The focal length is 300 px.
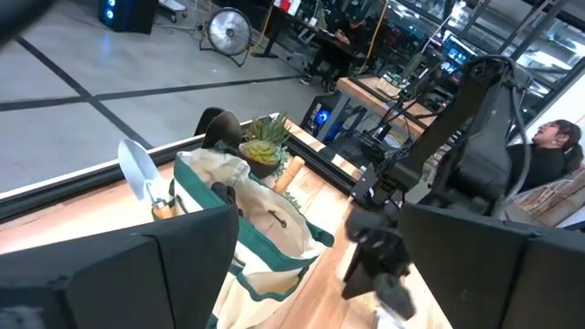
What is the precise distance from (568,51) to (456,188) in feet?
14.313

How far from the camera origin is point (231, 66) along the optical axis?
3.538m

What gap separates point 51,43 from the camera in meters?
2.204

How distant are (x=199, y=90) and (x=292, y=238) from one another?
8.573 ft

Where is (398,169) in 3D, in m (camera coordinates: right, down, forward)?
(0.240, 0.004, 0.680)

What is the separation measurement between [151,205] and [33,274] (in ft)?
1.050

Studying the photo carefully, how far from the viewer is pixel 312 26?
364.6cm

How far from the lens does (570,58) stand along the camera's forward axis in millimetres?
3349

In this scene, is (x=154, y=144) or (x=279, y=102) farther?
(x=279, y=102)

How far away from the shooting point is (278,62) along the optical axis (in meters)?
4.556

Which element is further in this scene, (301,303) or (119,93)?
(119,93)

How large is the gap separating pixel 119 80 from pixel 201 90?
0.677m

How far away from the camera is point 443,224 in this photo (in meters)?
0.085

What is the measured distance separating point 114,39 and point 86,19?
0.366 m

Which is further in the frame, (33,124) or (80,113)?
(80,113)

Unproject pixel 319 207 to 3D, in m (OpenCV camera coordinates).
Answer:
(0.056, 0.090, 0.662)

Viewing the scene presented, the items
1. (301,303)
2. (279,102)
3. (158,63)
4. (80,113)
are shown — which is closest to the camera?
(301,303)

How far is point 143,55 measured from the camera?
2731 millimetres

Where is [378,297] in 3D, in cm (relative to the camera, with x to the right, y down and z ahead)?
(10.8, 16.6, 37.6)

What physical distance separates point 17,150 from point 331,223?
1607mm

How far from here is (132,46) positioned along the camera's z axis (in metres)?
2.775

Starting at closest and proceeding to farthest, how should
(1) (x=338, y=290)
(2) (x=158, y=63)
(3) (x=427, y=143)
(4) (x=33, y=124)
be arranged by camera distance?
(1) (x=338, y=290) → (3) (x=427, y=143) → (4) (x=33, y=124) → (2) (x=158, y=63)

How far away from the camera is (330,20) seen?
11.931 feet
